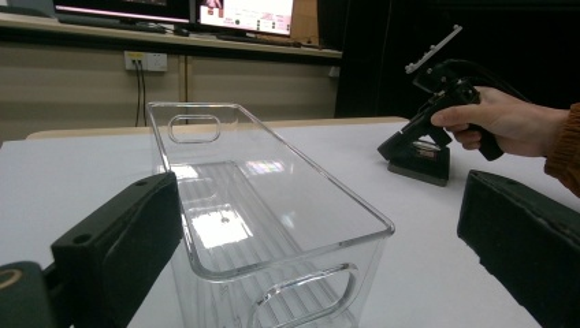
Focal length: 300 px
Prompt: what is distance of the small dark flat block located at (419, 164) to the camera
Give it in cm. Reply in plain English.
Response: The camera is separated from the small dark flat block located at (419, 164) by 41.8 centimeters.

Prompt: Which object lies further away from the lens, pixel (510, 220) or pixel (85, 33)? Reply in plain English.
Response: Seen from the camera, of pixel (510, 220) and pixel (85, 33) the further one is pixel (85, 33).

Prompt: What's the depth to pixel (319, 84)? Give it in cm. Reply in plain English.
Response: The estimated depth of pixel (319, 84) from the camera is 192.1 centimeters.

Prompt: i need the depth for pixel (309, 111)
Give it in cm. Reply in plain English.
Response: The estimated depth of pixel (309, 111) from the camera is 196.7 centimeters.

